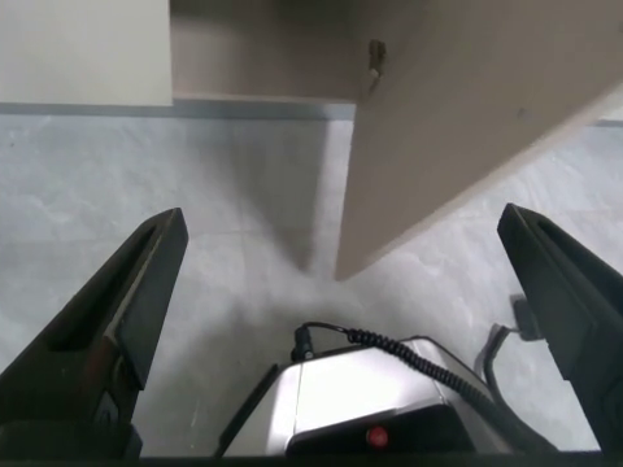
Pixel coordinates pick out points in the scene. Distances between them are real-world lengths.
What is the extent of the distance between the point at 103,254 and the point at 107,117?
29.5 centimetres

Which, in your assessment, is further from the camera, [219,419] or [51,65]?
[219,419]

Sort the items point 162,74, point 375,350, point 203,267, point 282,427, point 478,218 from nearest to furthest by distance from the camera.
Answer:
point 282,427 → point 375,350 → point 162,74 → point 203,267 → point 478,218

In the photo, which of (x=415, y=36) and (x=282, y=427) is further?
(x=415, y=36)

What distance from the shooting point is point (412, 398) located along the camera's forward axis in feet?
1.96

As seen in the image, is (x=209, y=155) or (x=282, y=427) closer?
(x=282, y=427)

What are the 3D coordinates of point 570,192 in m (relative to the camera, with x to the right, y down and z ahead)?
(0.740, -0.117, 1.194)

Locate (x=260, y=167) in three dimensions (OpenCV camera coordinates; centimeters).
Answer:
(-11.5, -14.4, 93.7)

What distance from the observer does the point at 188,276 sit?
81.9cm

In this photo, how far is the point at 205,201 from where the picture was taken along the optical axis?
2.882 ft

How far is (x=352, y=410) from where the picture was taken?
56.7cm

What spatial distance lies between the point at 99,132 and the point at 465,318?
887 mm

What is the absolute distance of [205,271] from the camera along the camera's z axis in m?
0.83

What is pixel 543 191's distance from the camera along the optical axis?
3.821ft

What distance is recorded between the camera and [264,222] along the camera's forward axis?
0.90 meters

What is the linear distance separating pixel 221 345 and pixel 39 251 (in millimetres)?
372

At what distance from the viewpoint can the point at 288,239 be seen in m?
0.90

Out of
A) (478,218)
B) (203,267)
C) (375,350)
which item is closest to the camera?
(375,350)

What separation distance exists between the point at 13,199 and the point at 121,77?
12.30 inches

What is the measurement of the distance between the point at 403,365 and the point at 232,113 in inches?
25.32

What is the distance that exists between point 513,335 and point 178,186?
0.82 m

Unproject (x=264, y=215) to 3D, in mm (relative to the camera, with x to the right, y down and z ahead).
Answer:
(-103, -37, 906)

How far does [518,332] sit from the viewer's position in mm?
975
